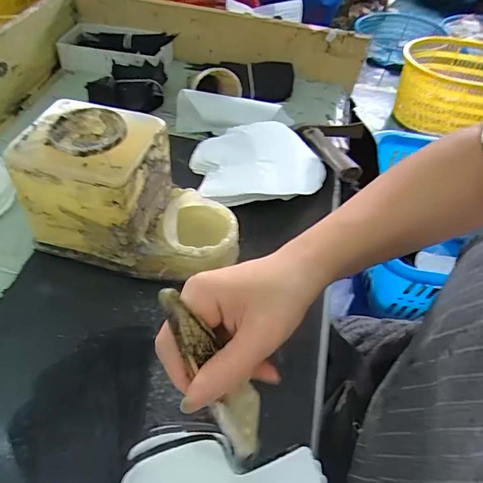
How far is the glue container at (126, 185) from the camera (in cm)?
38.6
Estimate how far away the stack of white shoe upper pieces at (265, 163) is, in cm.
50.3
